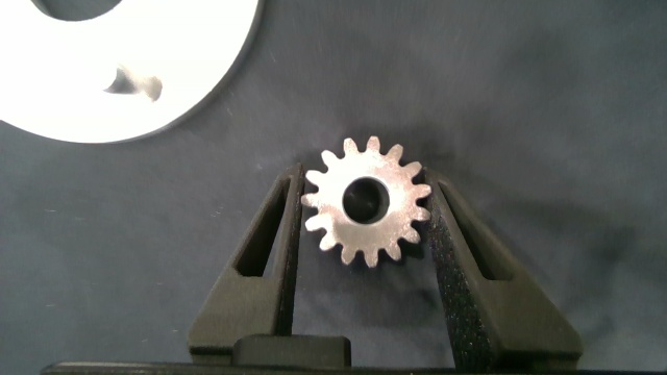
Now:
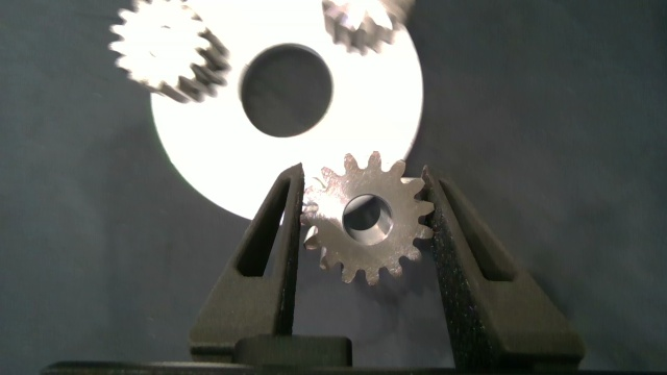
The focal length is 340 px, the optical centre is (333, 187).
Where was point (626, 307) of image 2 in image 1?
[607, 182]
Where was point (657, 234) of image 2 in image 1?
[639, 75]
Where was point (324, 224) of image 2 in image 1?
moved
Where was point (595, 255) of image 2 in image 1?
[557, 120]
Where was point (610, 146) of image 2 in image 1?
out of view
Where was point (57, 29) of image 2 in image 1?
out of view
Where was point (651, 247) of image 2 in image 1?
[634, 94]
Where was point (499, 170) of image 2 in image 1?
[406, 25]
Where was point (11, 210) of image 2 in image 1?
out of view
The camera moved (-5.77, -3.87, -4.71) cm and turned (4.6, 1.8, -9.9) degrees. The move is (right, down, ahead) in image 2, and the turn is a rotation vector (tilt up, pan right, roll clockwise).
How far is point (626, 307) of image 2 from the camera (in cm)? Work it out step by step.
Match in image 1: (607, 182)
Lens distortion: small
Without the rotation = (607, 182) rotated by (-4.6, -1.8, 9.9) degrees = (586, 255)
Disparity in y = 255 - 307 = -52 px
Pixels from centre = 255 - 187 = 68 px
Depth = (focal length * move down - pixels from centre * move ahead) / disparity = (340 * (-3.87) - 68 * (-4.71)) / (-52) = (-1315.8 - (-320.28)) / (-52) = -995.52 / (-52) = 19.1 cm
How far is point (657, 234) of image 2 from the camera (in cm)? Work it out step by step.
Match in image 1: (639, 75)
Lens distortion: small
Without the rotation = (639, 75) rotated by (-4.6, -1.8, 9.9) degrees = (627, 158)
Disparity in y = 158 - 234 = -76 px
Pixels from centre = 158 - 187 = -29 px
Depth = (focal length * move down - pixels from centre * move ahead) / disparity = (340 * (-3.87) - (-29) * (-4.71)) / (-76) = (-1315.8 - 136.59) / (-76) = -1452.39 / (-76) = 19.1 cm
